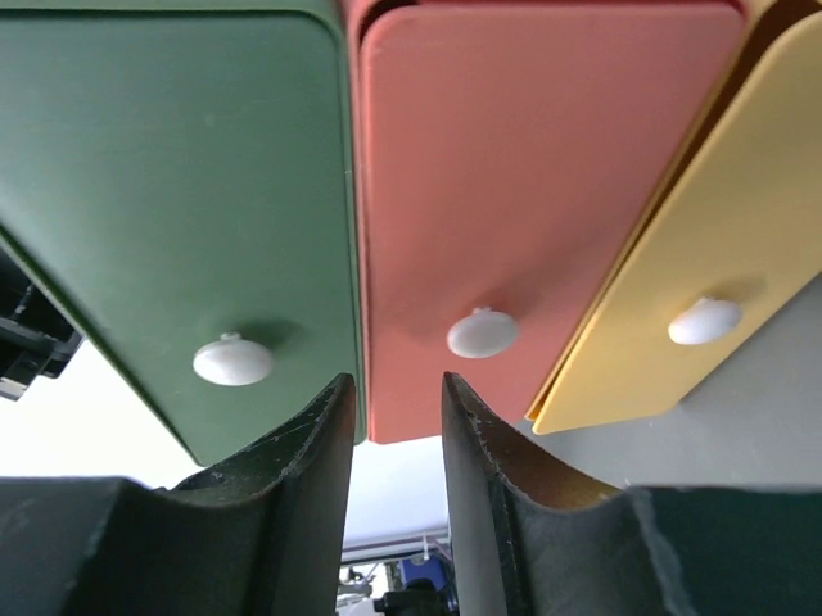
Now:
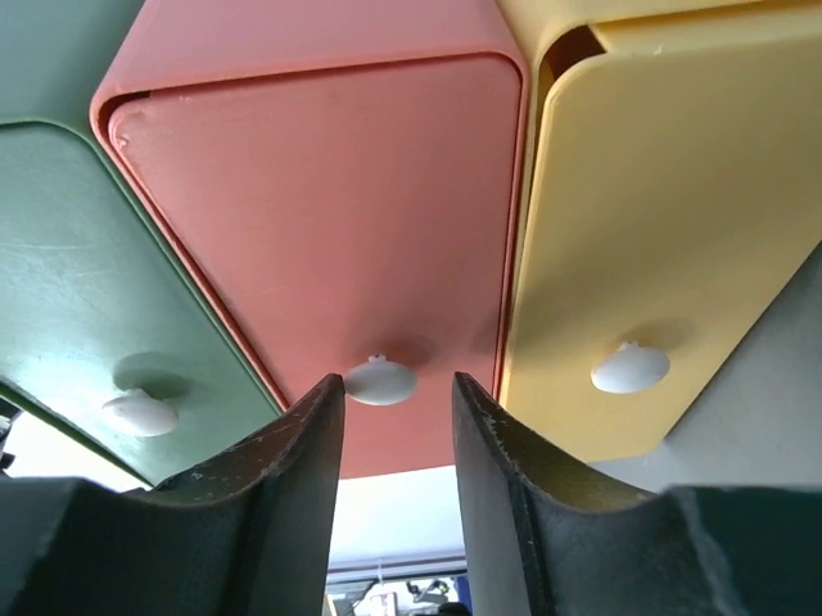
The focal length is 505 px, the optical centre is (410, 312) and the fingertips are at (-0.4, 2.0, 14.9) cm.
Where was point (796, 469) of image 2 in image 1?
out of view
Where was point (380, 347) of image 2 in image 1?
[493, 298]
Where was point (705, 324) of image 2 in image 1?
[772, 281]
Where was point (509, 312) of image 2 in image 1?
[622, 265]
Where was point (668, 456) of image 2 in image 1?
[683, 416]
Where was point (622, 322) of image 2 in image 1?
[707, 278]
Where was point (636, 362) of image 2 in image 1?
[713, 314]
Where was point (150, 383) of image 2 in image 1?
[254, 326]
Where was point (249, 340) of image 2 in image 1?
[372, 284]
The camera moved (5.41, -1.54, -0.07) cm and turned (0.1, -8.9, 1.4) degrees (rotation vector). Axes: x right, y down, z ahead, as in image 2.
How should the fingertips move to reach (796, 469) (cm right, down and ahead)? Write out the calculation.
In image 1: out of view, so can't triangulate
Depth ≈ 13.6 cm
Right of the camera ≈ 10.6 cm
Down from the camera ≈ 4.3 cm
From the fingertips = (right, down, depth) − fingertips = (10.6, 4.3, 13.6) − (-0.4, 2.0, 14.9) = (11.0, 2.3, -1.3) cm
Would the fingertips close on that exact spot? no
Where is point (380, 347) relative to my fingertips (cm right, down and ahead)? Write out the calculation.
In image 1: (493, 298)
Lens distortion: small
With the camera's turn undone = (493, 298) rotated by (-0.1, 8.9, -1.4) degrees = (576, 295)
Disparity in x = 576 − 380 = 196 px
Pixels from centre = 576 − 410 = 166 px
Depth = (focal length × move right − pixels from centre × move ahead) / disparity = (505 × 5.41 − 166 × (-0.07)) / 196 = (2732.05 − (-11.62)) / 196 = 2743.67 / 196 = 14.0 cm
Right of the camera = (x − centre x) × depth / focal length = (380 − 410) × 14.0 / 505 = -0.8 cm
Down from the camera = (y − centre y) × depth / focal length = (347 − 312) × 14.0 / 505 = 1.0 cm
From the fingertips = (right, down, depth) − fingertips = (-0.8, 1.0, 14.0) − (-0.4, 2.0, 14.9) = (-0.4, -1.0, -0.9) cm
Would the fingertips close on that exact spot? maybe
